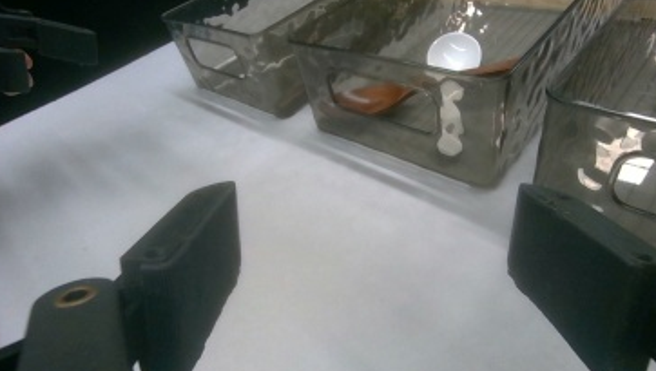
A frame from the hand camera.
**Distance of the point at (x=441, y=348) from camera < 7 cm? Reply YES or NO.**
NO

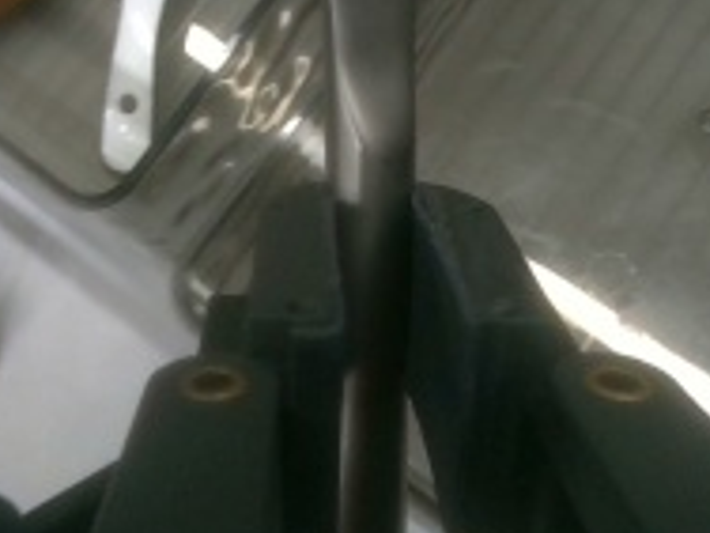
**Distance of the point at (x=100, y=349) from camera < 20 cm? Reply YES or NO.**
NO

